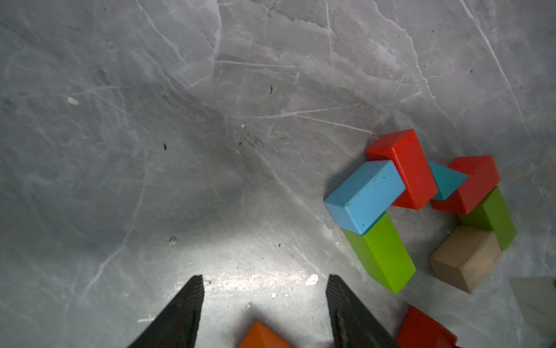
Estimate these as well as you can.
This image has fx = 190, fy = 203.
Measure how far the teal triangle seen at (448, 178) is from the gripper's fingertips.
(1) 37.1 cm (2) 18.6 cm (3) 26.3 cm (4) 52.5 cm

(2)

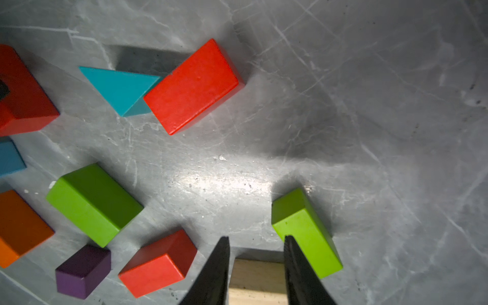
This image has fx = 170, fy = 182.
Measure how far the green brick seen at (87, 195) is from the gripper's fingertips.
(1) 6.6 cm (2) 14.3 cm (3) 4.5 cm (4) 9.7 cm

(2)

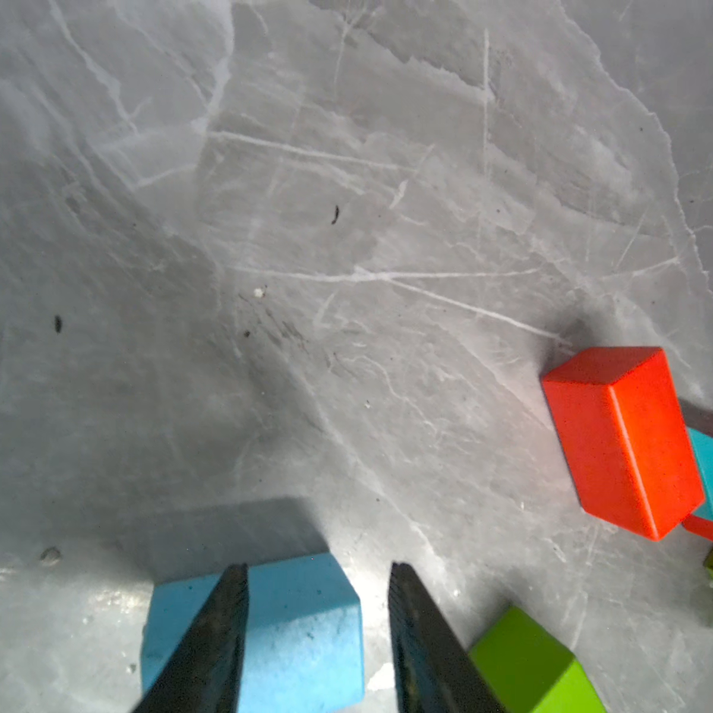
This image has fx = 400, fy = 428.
Measure how far the green brick seen at (532, 672) is from the gripper's fingertips.
(1) 9.3 cm (2) 4.8 cm

(1)

